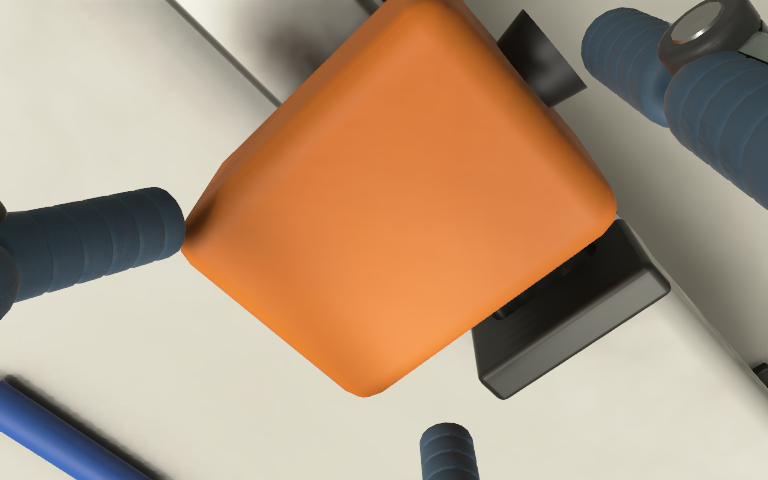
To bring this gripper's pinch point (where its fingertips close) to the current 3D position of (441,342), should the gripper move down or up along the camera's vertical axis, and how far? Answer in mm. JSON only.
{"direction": "down", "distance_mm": 24}

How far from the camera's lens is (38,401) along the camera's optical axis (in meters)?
0.31

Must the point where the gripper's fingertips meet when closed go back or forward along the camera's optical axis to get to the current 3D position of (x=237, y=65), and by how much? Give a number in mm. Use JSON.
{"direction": "forward", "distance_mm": 35}

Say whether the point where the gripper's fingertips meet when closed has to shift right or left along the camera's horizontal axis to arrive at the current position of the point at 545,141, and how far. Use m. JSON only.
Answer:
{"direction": "right", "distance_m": 0.033}

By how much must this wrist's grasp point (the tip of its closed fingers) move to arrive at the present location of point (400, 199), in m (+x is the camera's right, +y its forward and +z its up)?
(0.003, -0.022, 0.010)

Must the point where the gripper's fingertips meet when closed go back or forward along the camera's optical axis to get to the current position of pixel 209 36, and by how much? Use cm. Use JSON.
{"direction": "forward", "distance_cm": 3.2}

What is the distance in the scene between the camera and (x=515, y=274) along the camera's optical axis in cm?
15.3

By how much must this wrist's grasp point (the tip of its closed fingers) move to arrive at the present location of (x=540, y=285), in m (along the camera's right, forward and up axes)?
(0.054, 0.069, -0.015)

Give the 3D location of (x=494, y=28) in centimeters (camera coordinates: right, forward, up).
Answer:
(16.2, 97.7, 30.9)

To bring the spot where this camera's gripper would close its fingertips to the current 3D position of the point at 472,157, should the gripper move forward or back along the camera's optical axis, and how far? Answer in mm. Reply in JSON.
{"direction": "back", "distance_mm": 27}

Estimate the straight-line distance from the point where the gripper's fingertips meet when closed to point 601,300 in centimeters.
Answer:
8.4

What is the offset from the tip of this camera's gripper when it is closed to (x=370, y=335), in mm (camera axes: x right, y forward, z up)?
(-4, -5, -22)

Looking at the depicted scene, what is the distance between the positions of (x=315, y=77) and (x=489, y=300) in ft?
0.22

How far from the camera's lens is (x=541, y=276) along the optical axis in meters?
0.16

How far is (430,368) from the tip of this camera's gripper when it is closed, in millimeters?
138

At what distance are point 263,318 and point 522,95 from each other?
7.9cm

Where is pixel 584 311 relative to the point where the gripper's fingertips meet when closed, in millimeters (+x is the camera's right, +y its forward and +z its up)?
(63, 48, -22)

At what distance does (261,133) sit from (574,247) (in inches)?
3.13

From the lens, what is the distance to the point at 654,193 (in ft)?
3.59

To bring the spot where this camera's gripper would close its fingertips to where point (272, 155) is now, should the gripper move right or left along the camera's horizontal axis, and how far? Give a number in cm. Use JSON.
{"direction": "left", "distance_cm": 2.5}
